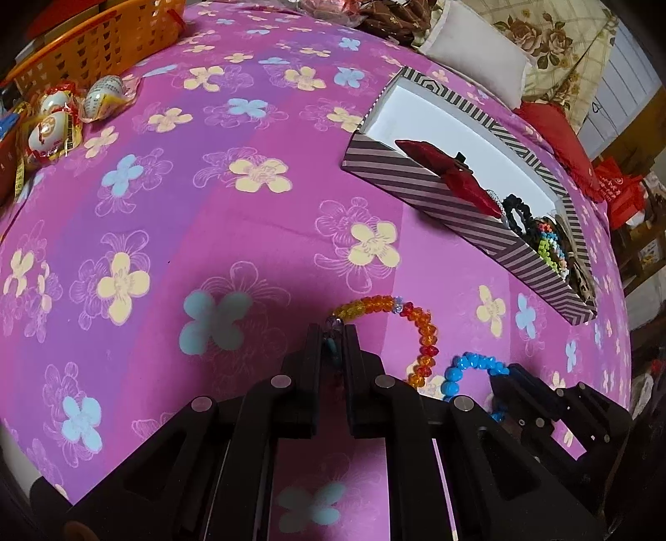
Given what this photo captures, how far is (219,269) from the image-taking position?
13.1 centimetres

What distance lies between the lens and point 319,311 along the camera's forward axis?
0.137 meters

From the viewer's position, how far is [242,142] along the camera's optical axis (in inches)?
6.69

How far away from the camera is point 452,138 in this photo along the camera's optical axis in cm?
25.2

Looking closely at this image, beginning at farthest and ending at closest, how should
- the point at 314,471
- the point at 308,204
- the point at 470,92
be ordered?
1. the point at 470,92
2. the point at 308,204
3. the point at 314,471

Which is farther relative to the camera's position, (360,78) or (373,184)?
(360,78)

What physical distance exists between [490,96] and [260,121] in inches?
33.01

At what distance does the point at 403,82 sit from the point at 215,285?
34.1 centimetres

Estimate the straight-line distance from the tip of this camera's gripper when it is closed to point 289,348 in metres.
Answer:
0.021

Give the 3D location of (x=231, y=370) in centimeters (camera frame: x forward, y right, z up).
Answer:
(11.3, -4.8, -4.8)

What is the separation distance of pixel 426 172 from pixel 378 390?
0.137 meters

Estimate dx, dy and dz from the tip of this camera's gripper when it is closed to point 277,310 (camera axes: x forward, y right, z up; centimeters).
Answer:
(0.1, -2.7, 1.5)

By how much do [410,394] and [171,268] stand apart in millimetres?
131

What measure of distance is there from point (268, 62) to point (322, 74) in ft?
0.271

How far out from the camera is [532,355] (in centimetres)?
16.6

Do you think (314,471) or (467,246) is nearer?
(314,471)

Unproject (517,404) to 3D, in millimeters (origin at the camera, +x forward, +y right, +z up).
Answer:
(120, 125, -88)

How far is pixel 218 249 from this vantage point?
0.443ft

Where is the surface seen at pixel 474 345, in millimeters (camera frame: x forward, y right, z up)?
(153, 101, -50)

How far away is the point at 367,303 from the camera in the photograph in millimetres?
146

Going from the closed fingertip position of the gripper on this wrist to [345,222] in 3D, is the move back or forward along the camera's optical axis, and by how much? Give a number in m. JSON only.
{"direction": "forward", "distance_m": 0.033}

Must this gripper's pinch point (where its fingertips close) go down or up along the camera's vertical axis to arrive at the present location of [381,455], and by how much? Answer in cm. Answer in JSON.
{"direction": "down", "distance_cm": 6.5}

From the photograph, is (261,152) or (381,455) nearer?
(381,455)

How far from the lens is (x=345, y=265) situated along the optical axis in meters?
0.151

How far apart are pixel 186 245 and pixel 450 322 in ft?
0.561

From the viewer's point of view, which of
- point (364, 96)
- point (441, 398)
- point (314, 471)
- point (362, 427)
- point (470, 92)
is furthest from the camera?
point (470, 92)

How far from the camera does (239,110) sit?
0.607 feet
